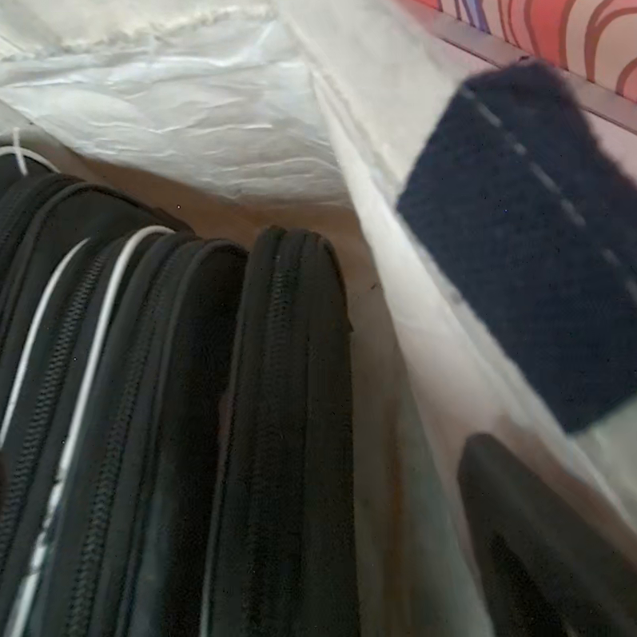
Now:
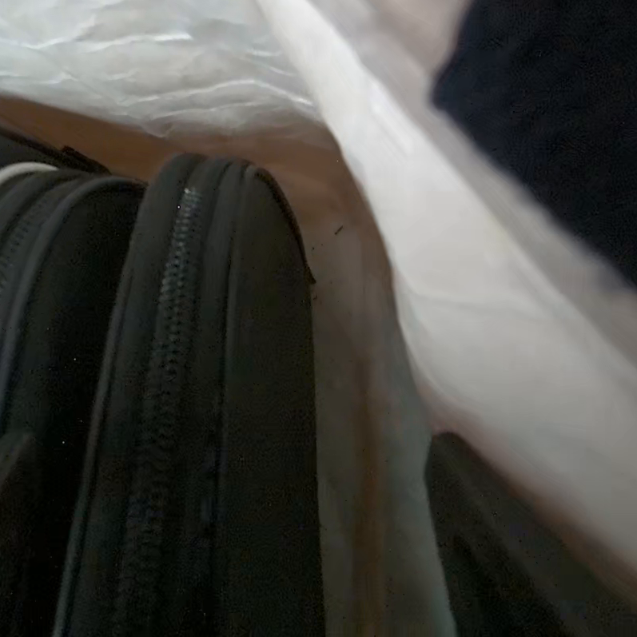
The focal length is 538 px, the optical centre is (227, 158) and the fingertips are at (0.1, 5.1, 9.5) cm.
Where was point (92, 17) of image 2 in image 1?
[203, 113]
